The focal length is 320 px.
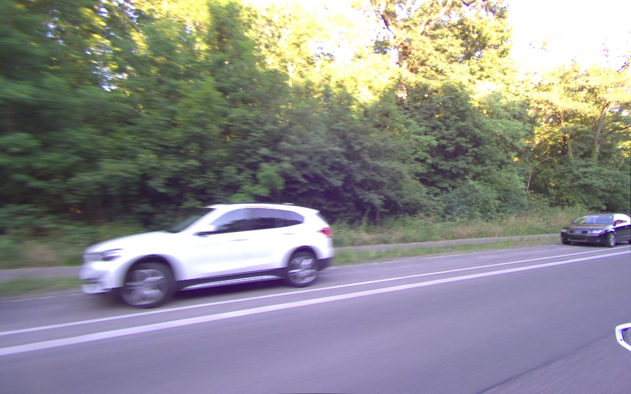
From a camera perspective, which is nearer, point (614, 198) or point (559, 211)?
point (559, 211)

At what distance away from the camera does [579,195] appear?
31.2 m

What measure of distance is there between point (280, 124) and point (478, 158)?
16.4m

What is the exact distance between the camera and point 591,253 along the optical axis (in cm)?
1061

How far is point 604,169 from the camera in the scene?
2937 cm

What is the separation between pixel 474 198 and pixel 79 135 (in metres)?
20.4

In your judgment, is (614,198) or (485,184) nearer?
(485,184)

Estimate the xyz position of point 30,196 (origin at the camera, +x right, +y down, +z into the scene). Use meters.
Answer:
(-9.25, -0.10, 10.42)

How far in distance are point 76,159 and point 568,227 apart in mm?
19317

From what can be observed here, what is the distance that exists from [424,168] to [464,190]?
2876 mm

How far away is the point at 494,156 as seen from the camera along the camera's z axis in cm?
2642

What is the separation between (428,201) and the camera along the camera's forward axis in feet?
61.7

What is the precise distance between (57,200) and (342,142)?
1070 centimetres

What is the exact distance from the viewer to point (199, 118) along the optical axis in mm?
10739

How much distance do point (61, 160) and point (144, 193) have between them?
2785 millimetres

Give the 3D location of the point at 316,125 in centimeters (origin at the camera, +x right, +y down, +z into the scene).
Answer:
(-7, -296, 1345)

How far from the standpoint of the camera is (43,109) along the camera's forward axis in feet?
34.9

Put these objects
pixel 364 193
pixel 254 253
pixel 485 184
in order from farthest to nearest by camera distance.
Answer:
1. pixel 485 184
2. pixel 364 193
3. pixel 254 253

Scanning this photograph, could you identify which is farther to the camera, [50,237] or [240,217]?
[50,237]

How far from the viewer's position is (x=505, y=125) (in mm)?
22046

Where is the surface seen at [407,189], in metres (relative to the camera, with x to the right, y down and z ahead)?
(4.66, -0.51, 16.94)

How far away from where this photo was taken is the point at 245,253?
5.67 metres

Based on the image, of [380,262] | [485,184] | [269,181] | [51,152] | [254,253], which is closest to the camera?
[254,253]
